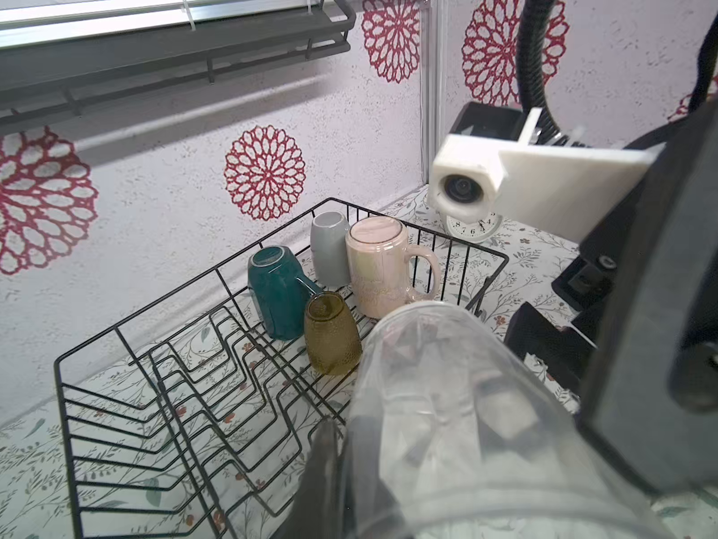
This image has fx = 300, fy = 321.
> How much more distant than the surface at (155,57) is the surface at (237,354)? In millimetres, please. No need to be exact. Write numbers in words.
One hundred fourteen millimetres.
> Please identify which of the surface at (593,154) and the surface at (463,149) is nearest the camera.
The surface at (593,154).
> Does the gap between the lens and the surface at (696,59) exceed 200 millimetres? Yes or no?
Yes.
> Which would the camera see as farther away: the surface at (401,82) or the surface at (30,434)?
The surface at (401,82).
> Let me check the distance from the surface at (696,59) to the surface at (463,149). In millimetres, please. No need to be exact. Write numbers in words.
Five hundred eighty-two millimetres.
